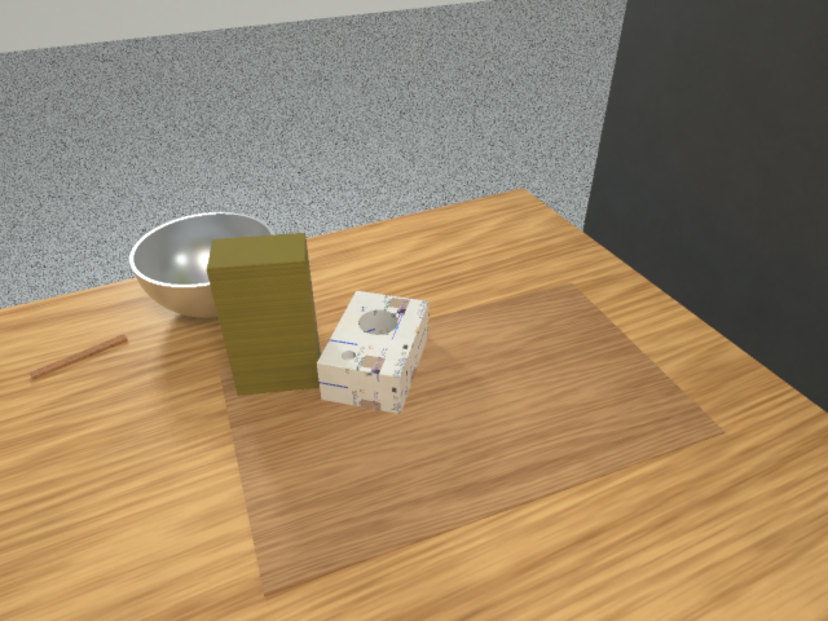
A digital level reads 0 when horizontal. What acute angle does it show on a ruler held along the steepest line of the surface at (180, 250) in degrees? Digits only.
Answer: 65
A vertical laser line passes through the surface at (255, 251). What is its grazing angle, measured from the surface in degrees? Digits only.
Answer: 90
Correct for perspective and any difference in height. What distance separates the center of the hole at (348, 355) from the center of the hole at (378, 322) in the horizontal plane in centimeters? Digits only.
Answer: 5.6
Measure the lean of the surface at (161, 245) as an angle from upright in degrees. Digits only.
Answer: 11
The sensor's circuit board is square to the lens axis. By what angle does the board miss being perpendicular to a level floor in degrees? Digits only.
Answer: 38
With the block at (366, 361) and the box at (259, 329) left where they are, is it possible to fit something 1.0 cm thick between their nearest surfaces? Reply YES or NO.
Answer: NO
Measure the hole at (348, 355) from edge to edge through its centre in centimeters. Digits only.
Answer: 1.4
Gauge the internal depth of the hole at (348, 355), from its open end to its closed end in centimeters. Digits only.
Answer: 0.9
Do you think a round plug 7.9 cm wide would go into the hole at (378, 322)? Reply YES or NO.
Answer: NO
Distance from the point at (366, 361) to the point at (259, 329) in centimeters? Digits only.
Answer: 10.1
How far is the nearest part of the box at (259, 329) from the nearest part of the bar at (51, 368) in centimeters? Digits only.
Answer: 13.8
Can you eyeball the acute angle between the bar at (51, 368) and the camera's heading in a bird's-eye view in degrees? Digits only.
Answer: 51
